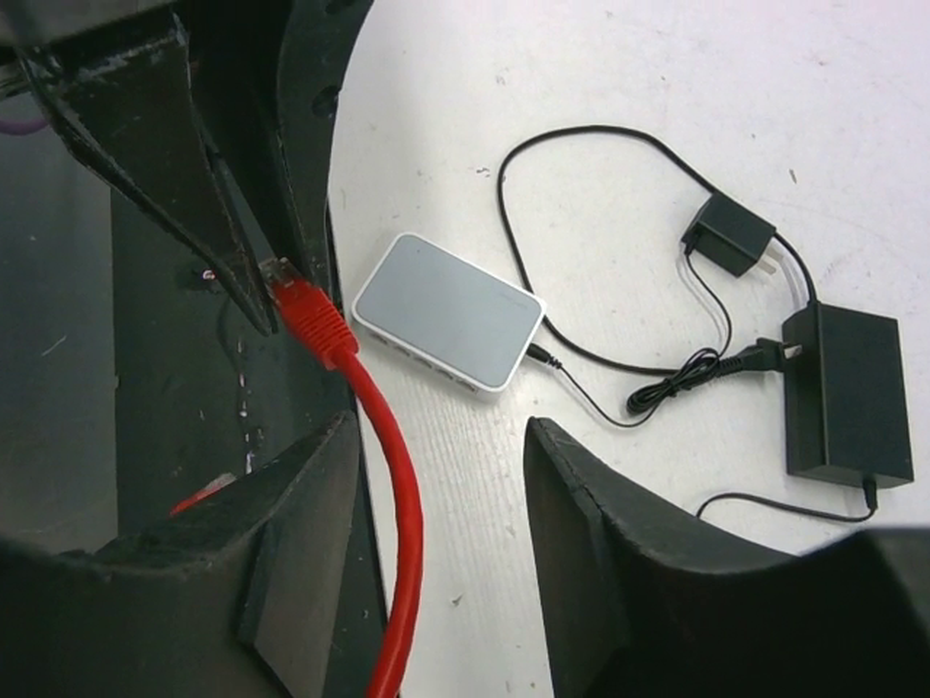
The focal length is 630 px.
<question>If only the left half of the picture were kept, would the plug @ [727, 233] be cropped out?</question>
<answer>Yes</answer>
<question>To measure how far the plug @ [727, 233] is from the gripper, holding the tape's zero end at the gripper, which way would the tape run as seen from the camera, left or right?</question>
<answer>Right</answer>
